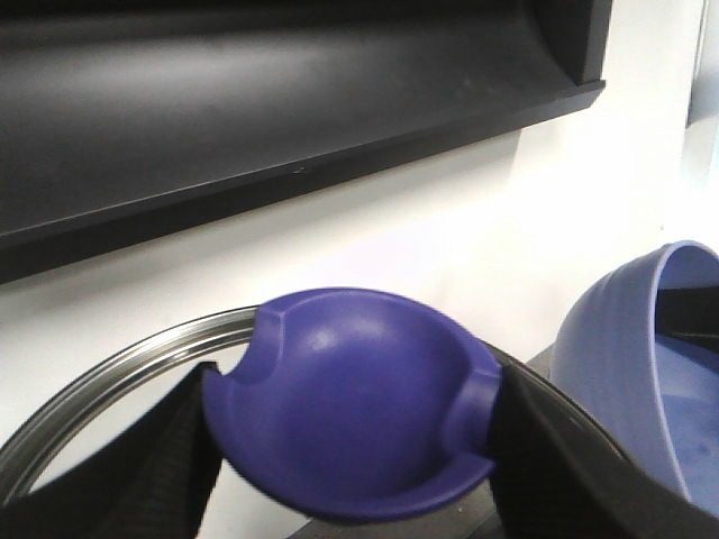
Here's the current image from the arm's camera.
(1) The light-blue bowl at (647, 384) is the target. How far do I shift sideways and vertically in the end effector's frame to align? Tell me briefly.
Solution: Move 0.109 m to the right and 0.049 m down.
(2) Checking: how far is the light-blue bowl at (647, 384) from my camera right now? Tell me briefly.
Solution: About 0.208 m.
